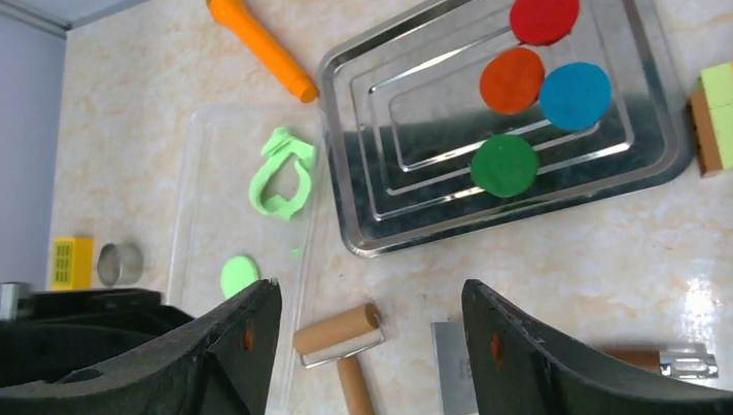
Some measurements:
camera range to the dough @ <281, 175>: 58.5 centimetres
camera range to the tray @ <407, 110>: 50.0 centimetres
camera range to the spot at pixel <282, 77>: 56.6 centimetres
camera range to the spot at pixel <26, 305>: 21.9 centimetres
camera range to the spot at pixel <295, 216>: 56.4 centimetres
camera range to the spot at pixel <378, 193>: 50.8 centimetres
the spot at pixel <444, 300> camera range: 45.4 centimetres
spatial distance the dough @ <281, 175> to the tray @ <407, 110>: 18.9 centimetres
